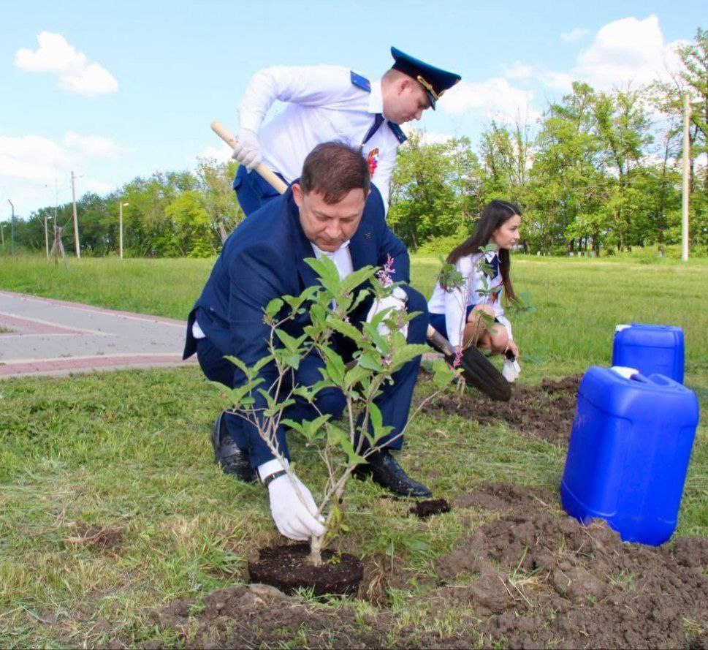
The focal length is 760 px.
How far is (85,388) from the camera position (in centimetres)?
452

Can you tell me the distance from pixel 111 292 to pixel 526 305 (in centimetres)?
878

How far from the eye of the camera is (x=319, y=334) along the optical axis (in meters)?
2.24

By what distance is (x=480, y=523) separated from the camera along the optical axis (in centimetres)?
255

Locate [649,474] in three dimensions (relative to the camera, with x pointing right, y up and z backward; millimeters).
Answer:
(955, -481, -2453)

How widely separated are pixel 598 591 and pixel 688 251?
116 feet

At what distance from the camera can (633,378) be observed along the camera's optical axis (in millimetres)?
2674

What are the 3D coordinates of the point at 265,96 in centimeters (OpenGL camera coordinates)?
(-42, 108, -358)

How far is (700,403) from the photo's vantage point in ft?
15.7

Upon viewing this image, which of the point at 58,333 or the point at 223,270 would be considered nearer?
the point at 223,270

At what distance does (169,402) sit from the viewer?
4.24m

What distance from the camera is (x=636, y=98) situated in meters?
36.9

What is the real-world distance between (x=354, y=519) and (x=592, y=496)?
2.61ft

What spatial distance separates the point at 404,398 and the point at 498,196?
37.5 m

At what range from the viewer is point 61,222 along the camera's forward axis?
77.8 meters

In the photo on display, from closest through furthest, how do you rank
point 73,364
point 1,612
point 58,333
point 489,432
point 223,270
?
1. point 1,612
2. point 223,270
3. point 489,432
4. point 73,364
5. point 58,333

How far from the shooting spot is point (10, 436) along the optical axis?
3.46 metres

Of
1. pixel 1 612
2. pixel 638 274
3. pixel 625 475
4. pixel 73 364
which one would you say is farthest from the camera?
pixel 638 274

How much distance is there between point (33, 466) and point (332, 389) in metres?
1.27

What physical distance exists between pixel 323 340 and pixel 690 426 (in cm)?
122

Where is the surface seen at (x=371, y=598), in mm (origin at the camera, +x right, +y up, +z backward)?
(50, -776, -2158)

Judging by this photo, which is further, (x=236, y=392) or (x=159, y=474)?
(x=159, y=474)
